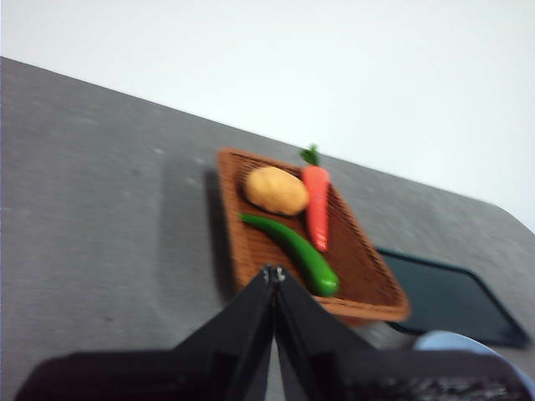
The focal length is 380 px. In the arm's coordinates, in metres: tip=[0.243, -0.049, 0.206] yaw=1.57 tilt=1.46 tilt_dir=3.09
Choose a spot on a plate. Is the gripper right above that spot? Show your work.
Plate: at (447, 341)
Going straight down, the gripper lands: below the picture
Offset right in the picture: about 0.296 m
Offset up in the picture: about 0.219 m
Picture right, in the arm's axes = (cos(yaw), sin(yaw)) = (cos(1.57), sin(1.57)) = (0.001, 1.000)
Picture up, in the arm's axes = (-sin(yaw), cos(yaw)) = (-1.000, 0.001)
Move = offset right * picture right + offset up * picture up = 0.296 * (0.001, 1.000) + 0.219 * (-1.000, 0.001) = (-0.219, 0.296) m
Goal = tip + move = (0.243, -0.049) + (-0.219, 0.296) = (0.024, 0.247) m
Length of the move = sqrt((-0.219)^2 + 0.296^2) = 0.368 m
Lined up (within 0.02 m)? 0.368 >= 0.02, so no
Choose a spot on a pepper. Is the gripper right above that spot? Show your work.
Pepper: at (292, 251)
Going straight down, the gripper lands: below the picture
Offset right in the picture: about 0.093 m
Offset up in the picture: about 0.274 m
Picture right, in the arm's axes = (cos(yaw), sin(yaw)) = (cos(1.57), sin(1.57)) = (0.001, 1.000)
Picture up, in the arm's axes = (-sin(yaw), cos(yaw)) = (-1.000, 0.001)
Move = offset right * picture right + offset up * picture up = 0.093 * (0.001, 1.000) + 0.274 * (-1.000, 0.001) = (-0.274, 0.093) m
Goal = tip + move = (0.243, -0.049) + (-0.274, 0.093) = (-0.031, 0.044) m
Length of the move = sqrt((-0.274)^2 + 0.093^2) = 0.289 m
Lined up (within 0.02 m)? 0.289 >= 0.02, so no
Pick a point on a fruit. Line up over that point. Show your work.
Fruit: at (276, 189)
Going straight down, the gripper lands: below the picture
Offset right in the picture: about 0.057 m
Offset up in the picture: about 0.356 m
Picture right, in the arm's axes = (cos(yaw), sin(yaw)) = (cos(1.57), sin(1.57)) = (0.001, 1.000)
Picture up, in the arm's axes = (-sin(yaw), cos(yaw)) = (-1.000, 0.001)
Move = offset right * picture right + offset up * picture up = 0.057 * (0.001, 1.000) + 0.356 * (-1.000, 0.001) = (-0.356, 0.057) m
Goal = tip + move = (0.243, -0.049) + (-0.356, 0.057) = (-0.113, 0.008) m
Length of the move = sqrt((-0.356)^2 + 0.057^2) = 0.361 m
Lined up before moving (within 0.02 m)? 0.361 >= 0.02, so no
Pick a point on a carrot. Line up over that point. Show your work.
Carrot: at (317, 214)
Going straight down, the gripper lands: below the picture
Offset right in the picture: about 0.125 m
Offset up in the picture: about 0.354 m
Picture right, in the arm's axes = (cos(yaw), sin(yaw)) = (cos(1.57), sin(1.57)) = (0.001, 1.000)
Picture up, in the arm's axes = (-sin(yaw), cos(yaw)) = (-1.000, 0.001)
Move = offset right * picture right + offset up * picture up = 0.125 * (0.001, 1.000) + 0.354 * (-1.000, 0.001) = (-0.354, 0.125) m
Goal = tip + move = (0.243, -0.049) + (-0.354, 0.125) = (-0.111, 0.076) m
Length of the move = sqrt((-0.354)^2 + 0.125^2) = 0.375 m
Lined up before moving (within 0.02 m)? 0.375 >= 0.02, so no
